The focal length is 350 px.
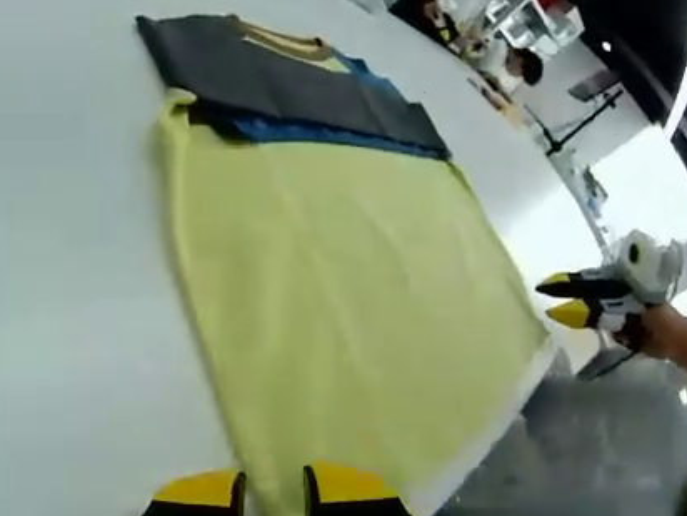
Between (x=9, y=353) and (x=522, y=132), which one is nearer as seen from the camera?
(x=9, y=353)

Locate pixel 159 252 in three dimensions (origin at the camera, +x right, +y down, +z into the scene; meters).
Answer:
(-0.079, -0.004, 0.139)

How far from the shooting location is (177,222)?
0.150 metres

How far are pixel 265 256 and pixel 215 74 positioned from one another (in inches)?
6.10

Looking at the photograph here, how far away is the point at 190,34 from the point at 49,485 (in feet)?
1.094

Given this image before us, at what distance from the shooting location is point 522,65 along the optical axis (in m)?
1.815

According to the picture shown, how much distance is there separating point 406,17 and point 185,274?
1.638 m

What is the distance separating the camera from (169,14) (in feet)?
0.857

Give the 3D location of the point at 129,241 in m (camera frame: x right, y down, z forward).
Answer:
(-0.092, -0.010, 0.133)

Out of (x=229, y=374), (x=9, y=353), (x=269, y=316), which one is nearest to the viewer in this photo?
(x=9, y=353)

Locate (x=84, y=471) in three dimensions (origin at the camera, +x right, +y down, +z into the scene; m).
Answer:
(-0.085, 0.070, 0.079)

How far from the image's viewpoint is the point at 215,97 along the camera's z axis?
205 mm

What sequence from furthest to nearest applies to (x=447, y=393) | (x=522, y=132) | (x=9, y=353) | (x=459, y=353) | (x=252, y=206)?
(x=522, y=132), (x=459, y=353), (x=447, y=393), (x=252, y=206), (x=9, y=353)

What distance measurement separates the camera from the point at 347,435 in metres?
0.151

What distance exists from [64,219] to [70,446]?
9.6 centimetres

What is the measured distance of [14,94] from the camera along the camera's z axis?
0.411 feet

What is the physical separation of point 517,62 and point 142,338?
2.448 meters

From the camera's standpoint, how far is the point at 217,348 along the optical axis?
134 mm

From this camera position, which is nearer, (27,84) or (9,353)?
(9,353)

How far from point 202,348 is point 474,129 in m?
0.678

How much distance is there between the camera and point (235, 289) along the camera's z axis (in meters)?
0.153

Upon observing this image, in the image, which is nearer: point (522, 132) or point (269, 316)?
point (269, 316)

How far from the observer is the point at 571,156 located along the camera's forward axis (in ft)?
9.465
